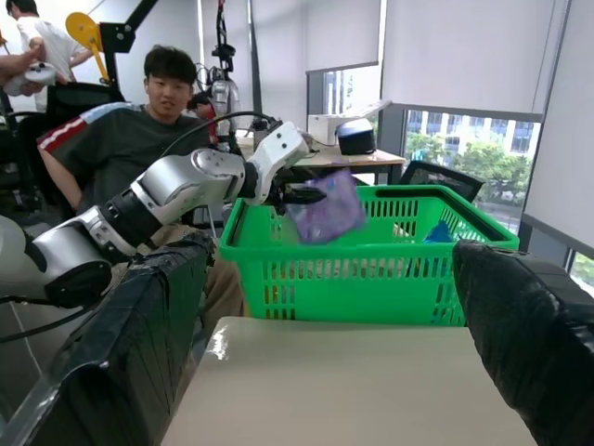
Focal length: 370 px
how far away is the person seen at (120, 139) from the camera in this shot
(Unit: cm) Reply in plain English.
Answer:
The camera is 98.6 cm from the person seen at (120, 139).
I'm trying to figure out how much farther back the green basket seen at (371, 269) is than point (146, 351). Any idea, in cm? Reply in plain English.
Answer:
About 40.0 cm.
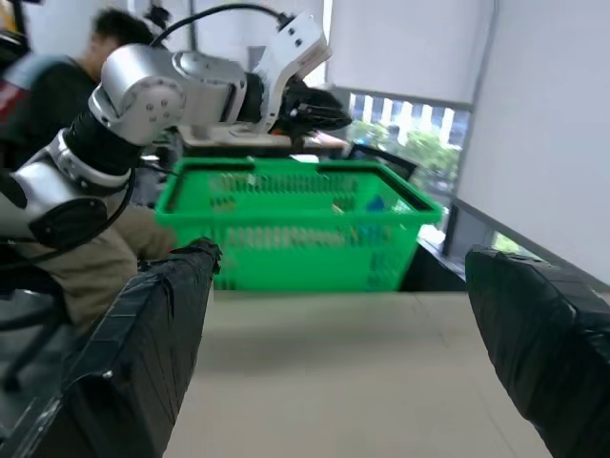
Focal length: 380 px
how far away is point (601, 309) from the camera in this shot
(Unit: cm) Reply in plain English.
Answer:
The camera is 6.3 cm from point (601, 309).
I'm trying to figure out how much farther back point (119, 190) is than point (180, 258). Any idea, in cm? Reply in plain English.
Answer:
About 25.8 cm.
